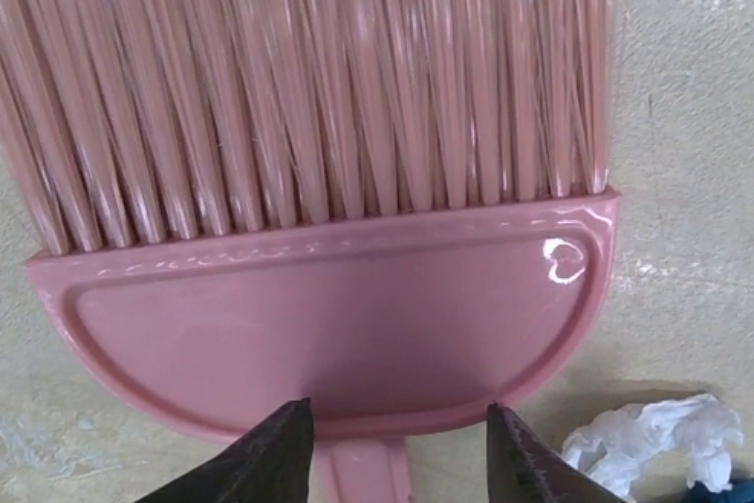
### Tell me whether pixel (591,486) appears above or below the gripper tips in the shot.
below

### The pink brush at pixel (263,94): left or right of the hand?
left

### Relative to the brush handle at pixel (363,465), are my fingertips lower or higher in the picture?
higher

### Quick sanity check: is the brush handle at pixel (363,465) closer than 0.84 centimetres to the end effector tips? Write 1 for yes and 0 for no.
0

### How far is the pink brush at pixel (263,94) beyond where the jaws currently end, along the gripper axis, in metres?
0.034 metres

